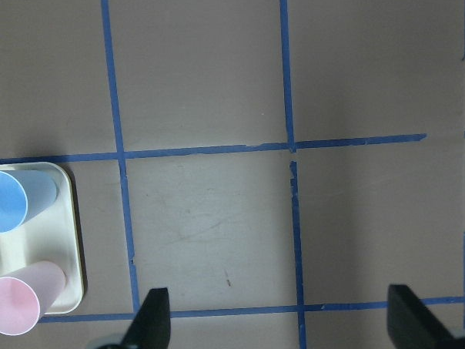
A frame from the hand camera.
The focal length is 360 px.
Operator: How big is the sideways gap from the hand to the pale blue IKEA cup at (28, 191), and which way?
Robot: 28.1 cm left
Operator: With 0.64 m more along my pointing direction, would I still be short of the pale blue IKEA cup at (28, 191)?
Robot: Nope
